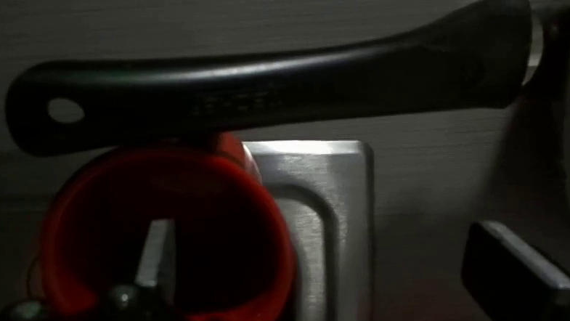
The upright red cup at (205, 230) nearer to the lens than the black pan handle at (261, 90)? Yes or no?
No
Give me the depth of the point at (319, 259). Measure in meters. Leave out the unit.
0.290
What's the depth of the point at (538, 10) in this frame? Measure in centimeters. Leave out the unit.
20.5
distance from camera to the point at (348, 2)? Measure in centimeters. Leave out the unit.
24.3
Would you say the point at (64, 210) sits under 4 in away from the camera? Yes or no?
No
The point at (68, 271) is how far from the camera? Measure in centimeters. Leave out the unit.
19.4
